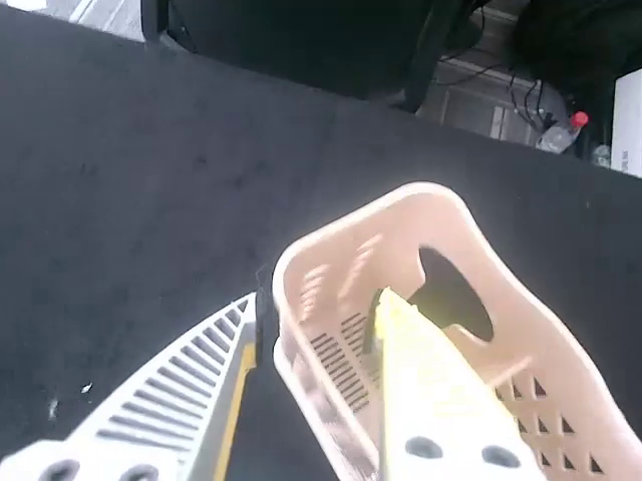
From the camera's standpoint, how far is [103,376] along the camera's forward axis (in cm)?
28.5

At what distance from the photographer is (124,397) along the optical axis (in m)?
0.086

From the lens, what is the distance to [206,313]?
0.991ft

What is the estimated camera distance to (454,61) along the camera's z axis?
1.045 m

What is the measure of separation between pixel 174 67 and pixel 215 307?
200 mm

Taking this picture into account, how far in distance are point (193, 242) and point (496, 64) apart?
3.187ft

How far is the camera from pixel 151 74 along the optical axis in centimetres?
36.7

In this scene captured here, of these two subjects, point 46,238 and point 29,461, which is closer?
point 29,461

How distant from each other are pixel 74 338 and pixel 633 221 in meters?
0.402

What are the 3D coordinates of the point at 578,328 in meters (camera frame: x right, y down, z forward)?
(0.183, 0.064, 0.312)

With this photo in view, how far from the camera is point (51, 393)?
28.0 centimetres

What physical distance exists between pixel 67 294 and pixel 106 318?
0.032 m

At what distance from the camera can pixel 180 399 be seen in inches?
3.42

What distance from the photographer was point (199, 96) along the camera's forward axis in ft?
1.187

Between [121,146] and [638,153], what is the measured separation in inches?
32.02

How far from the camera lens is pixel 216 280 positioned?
31.0 centimetres

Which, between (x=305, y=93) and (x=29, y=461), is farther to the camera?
(x=305, y=93)

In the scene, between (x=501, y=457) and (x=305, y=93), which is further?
(x=305, y=93)

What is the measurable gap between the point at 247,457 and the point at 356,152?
0.224 m

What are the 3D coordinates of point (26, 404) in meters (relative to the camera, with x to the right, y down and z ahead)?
(-0.172, 0.103, 0.278)

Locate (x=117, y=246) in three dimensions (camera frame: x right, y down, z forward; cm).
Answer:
(-13.2, 0.8, 31.4)
